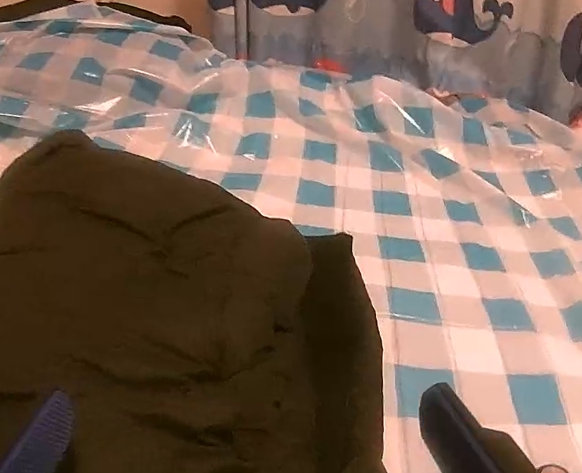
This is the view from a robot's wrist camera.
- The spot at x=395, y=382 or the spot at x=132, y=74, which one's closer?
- the spot at x=395, y=382
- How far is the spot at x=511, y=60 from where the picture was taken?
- approximately 957 millimeters
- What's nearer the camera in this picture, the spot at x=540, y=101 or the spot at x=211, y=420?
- the spot at x=211, y=420
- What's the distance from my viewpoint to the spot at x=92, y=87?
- approximately 648 millimeters
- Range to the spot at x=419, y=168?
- approximately 687 millimeters
